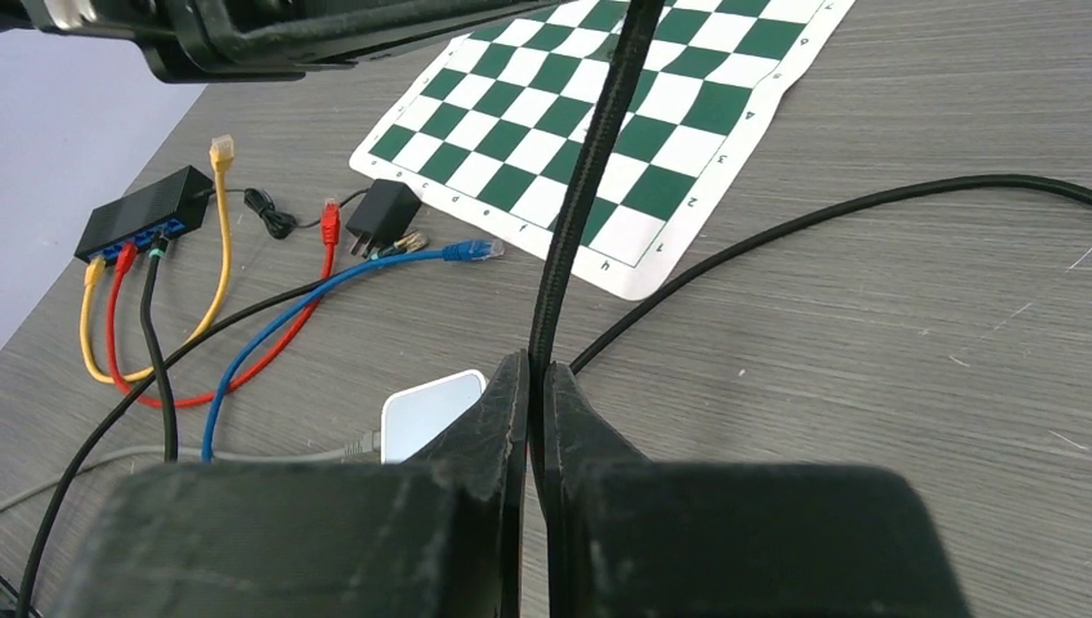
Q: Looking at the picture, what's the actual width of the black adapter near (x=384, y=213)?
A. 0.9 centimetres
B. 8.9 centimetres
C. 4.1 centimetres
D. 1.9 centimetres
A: C.
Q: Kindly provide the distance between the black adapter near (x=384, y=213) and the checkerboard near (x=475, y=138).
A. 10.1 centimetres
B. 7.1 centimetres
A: A.
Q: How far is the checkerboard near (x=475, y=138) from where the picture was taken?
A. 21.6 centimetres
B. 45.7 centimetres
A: B.
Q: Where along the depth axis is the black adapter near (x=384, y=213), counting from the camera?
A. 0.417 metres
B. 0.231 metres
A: A.
